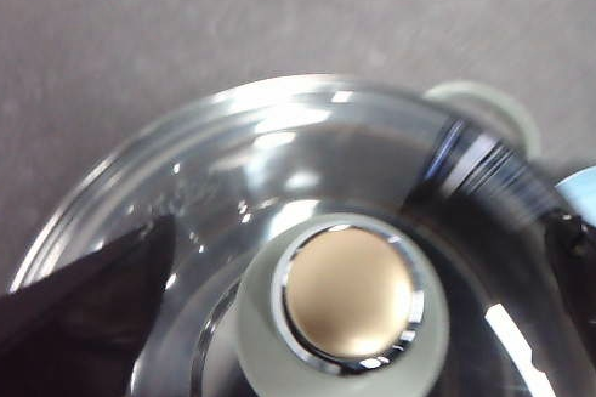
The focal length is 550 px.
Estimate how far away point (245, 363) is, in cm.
17.5
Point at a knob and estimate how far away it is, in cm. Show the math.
Position in the image: (344, 311)
Edges: (303, 246), (396, 339)
Size in the image = sqrt((396 - 303)^2 + (339 - 246)^2) = 132 px
Real size ≈ 4.0 cm
Distance = focal length * real size / size in the image = 550 * 4.0 / 132 = 16.7 cm
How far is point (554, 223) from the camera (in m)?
0.13
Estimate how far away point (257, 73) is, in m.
0.45
